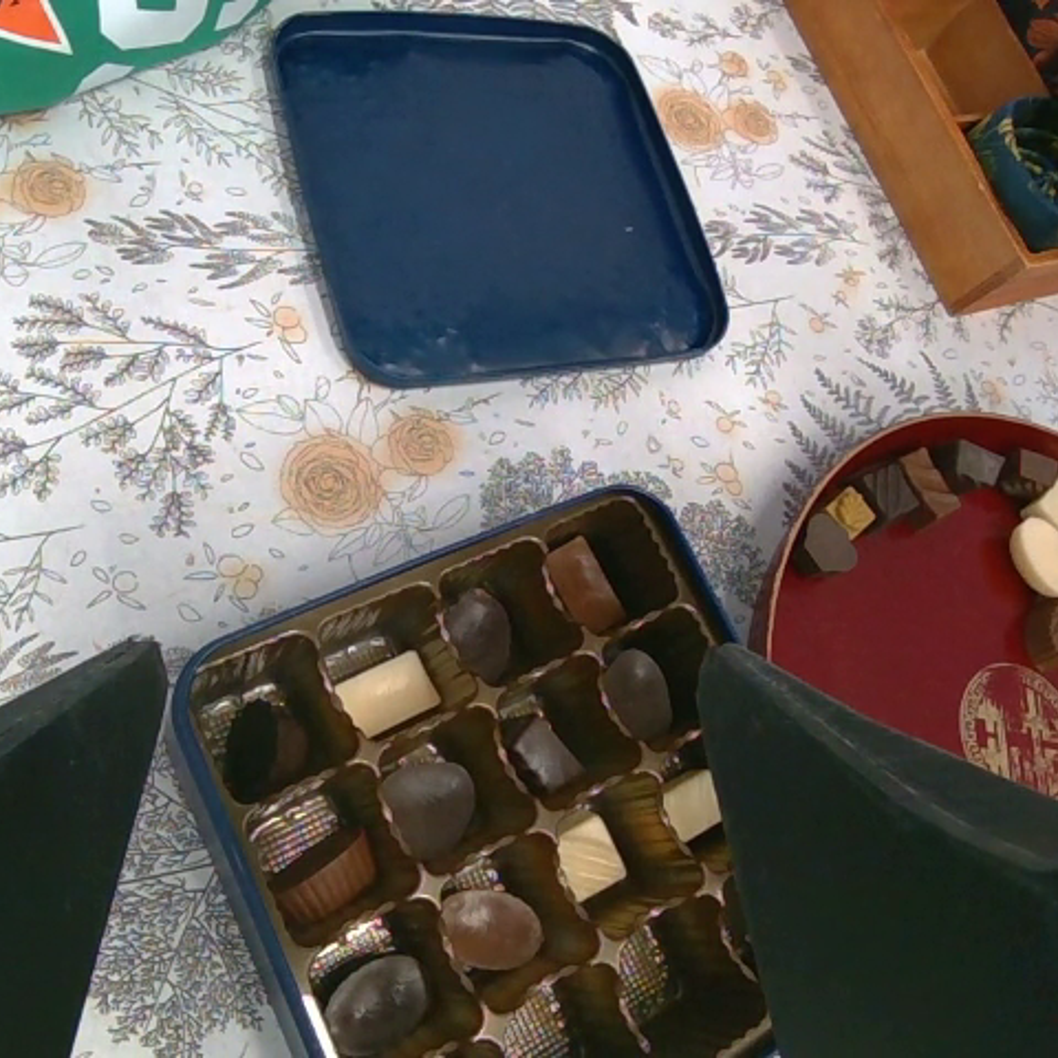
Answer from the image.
Q1. How long is it, the chocolate at column 490, row 920?
A1. 0.034 m

Q2. Determine whether the chocolate at column 490, row 920 is narrower than 0.01 m. Return a boolean.
A2. False

Q3. How far from the camera would you say the chocolate at column 490, row 920 is?
A3. 0.310 m

Q4. Of the two, the red plate at column 891, row 633 and the wooden divided tray at column 931, row 87, which is closest to the camera?
A4. The red plate

